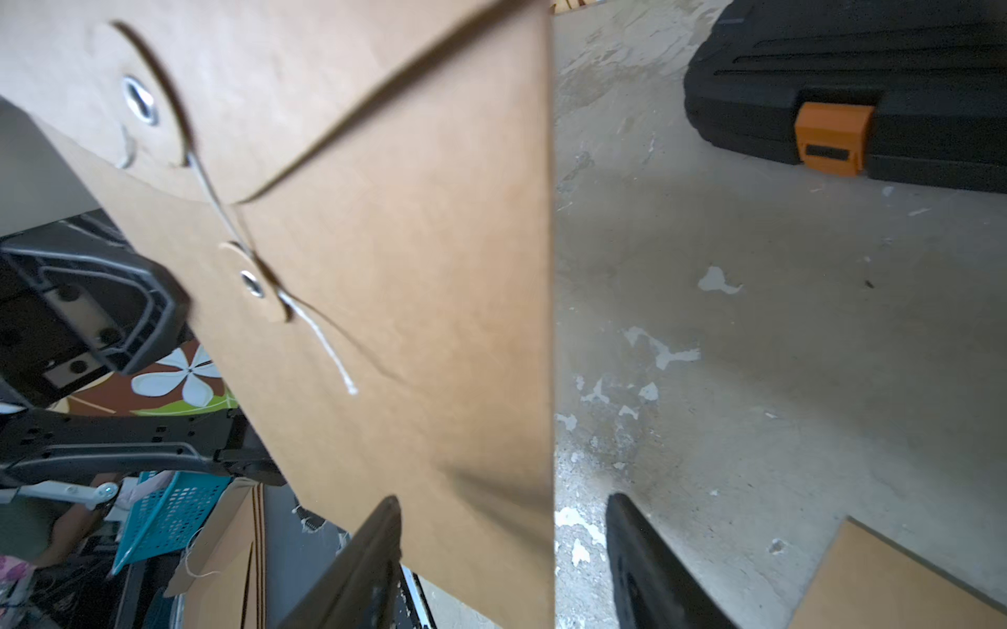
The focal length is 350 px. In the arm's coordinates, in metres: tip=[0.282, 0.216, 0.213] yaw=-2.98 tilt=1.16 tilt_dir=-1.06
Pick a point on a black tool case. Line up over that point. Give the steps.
Black tool case: at (914, 57)
Going straight down, the gripper lands at: (531, 518)
Error right in the image ≈ 0.190 m
Error up in the image ≈ 0.212 m
Image right, in the arm's axes = (cos(yaw), sin(yaw)) = (cos(-2.98), sin(-2.98)) = (-0.987, -0.161)
Image up, in the arm's axes = (-sin(yaw), cos(yaw)) = (0.161, -0.987)
Move = error right · image right + error up · image up = 0.190 · (-0.987, -0.161) + 0.212 · (0.161, -0.987) = (-0.153, -0.240) m
New position = tip + move = (0.282, 0.216) + (-0.153, -0.240) = (0.129, -0.024) m
Length of the move = √((-0.153)² + (-0.240)²) = 0.285 m
Lined up before moving (within 0.02 m)? 0.285 ≥ 0.02, so no
